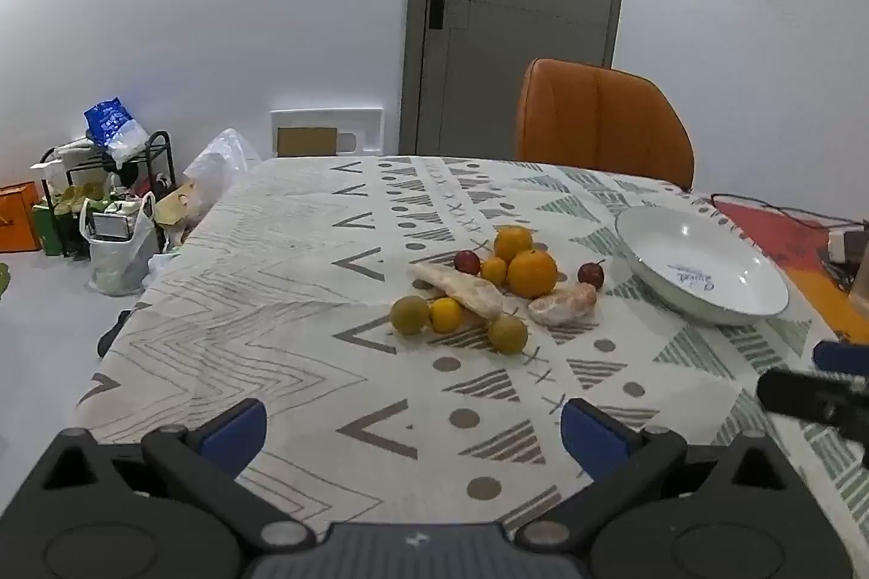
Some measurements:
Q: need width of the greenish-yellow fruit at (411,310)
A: Around 2.8 cm.
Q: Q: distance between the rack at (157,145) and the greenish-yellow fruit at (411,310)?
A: Around 180.3 cm.
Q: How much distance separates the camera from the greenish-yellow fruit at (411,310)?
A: Around 31.1 cm.
